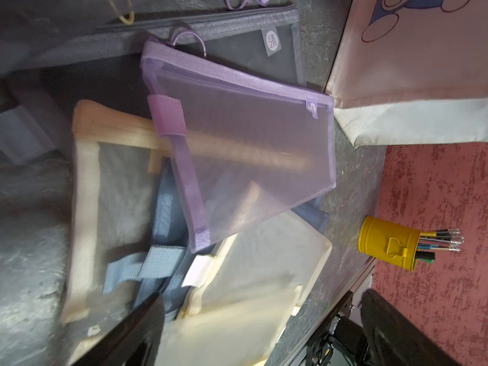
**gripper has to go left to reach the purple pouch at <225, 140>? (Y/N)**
Y

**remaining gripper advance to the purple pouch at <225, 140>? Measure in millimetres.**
97 mm

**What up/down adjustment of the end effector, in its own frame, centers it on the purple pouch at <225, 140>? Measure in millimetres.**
42 mm up

